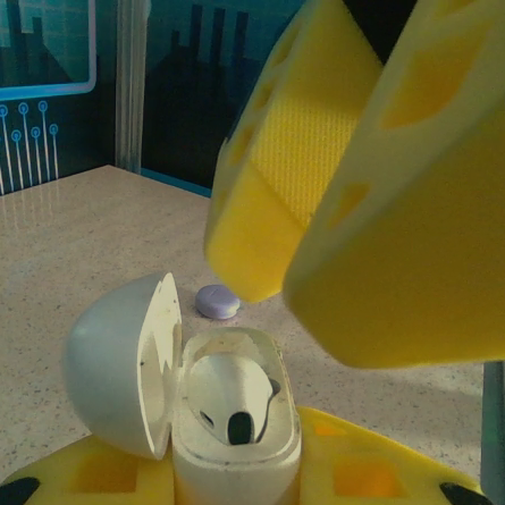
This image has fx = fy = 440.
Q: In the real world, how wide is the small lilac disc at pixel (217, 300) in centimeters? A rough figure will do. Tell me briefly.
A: roughly 5 cm
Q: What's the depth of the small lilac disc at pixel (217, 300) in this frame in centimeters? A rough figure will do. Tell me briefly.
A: 48 cm.
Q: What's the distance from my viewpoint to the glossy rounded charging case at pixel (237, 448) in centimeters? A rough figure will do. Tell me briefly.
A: That's 6 cm.
